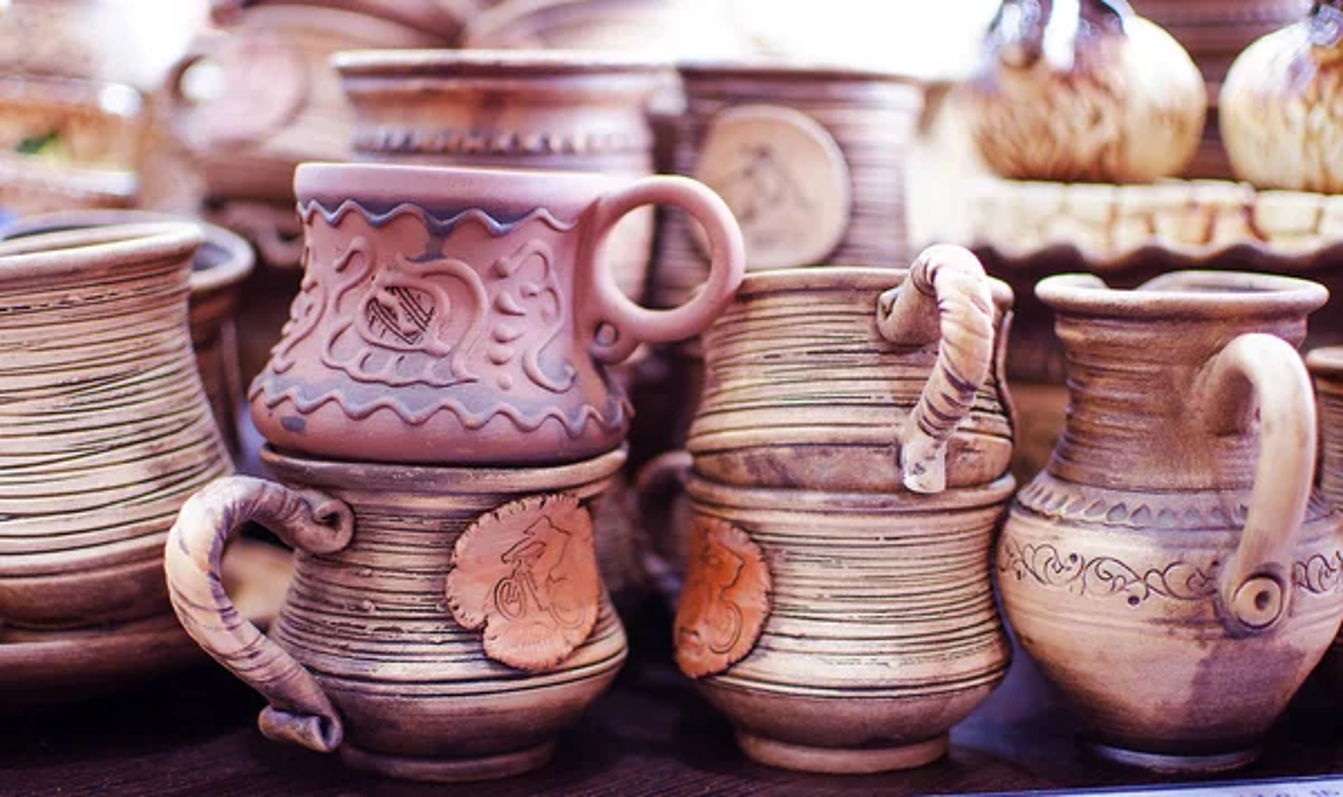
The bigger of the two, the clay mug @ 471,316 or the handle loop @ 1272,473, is the clay mug.
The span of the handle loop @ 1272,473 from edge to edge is 27 mm.
